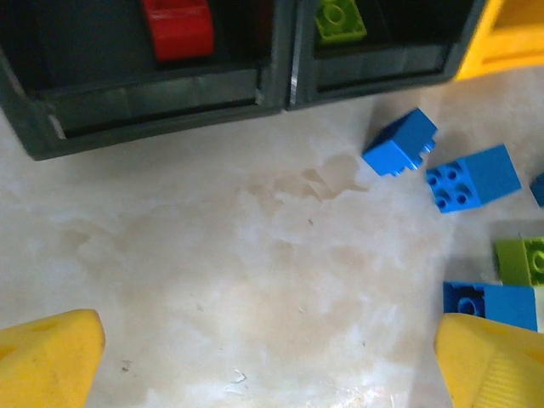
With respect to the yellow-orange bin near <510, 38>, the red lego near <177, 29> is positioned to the left in the frame.
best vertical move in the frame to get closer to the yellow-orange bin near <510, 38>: up
